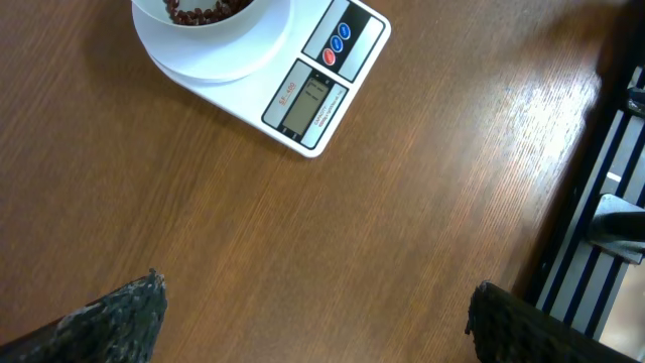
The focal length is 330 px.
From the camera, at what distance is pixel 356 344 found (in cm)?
29.5

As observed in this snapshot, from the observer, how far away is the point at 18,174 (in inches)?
12.29

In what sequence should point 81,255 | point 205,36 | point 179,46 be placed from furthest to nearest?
point 81,255, point 179,46, point 205,36

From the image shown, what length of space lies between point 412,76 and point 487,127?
88 millimetres

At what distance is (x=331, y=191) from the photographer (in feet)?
1.01

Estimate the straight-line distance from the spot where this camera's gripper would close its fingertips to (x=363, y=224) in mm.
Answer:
214

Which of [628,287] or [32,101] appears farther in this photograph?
[32,101]

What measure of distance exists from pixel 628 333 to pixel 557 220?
114 millimetres

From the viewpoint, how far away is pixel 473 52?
0.32 metres

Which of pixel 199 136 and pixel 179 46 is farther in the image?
pixel 199 136

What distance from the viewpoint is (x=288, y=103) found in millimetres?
297

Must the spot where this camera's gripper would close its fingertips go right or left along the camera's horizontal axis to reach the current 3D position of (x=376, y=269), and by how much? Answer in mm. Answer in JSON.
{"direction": "right", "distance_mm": 50}

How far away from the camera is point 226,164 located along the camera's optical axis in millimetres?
312

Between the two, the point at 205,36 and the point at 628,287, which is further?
the point at 628,287

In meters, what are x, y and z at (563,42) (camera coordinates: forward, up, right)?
(0.324, 0.139, 0.241)

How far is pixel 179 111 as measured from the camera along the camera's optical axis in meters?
0.32

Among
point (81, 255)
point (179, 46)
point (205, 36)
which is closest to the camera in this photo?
point (205, 36)

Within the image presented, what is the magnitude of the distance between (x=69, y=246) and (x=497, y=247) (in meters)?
0.40

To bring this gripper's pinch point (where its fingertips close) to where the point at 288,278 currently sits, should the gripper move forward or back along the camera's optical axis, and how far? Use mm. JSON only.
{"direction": "forward", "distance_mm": 206}

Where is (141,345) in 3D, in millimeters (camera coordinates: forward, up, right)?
(83, -42, -47)

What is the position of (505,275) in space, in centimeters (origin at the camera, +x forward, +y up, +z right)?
(30.1, -8.7, 16.9)

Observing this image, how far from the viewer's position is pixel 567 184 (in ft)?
1.02

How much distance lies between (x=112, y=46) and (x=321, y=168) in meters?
0.24

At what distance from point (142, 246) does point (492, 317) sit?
306 millimetres

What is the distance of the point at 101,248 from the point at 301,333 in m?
0.20

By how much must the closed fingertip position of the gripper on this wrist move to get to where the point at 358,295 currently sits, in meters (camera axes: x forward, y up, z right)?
(0.204, -0.070, 0.033)

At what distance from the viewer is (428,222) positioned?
0.31 metres
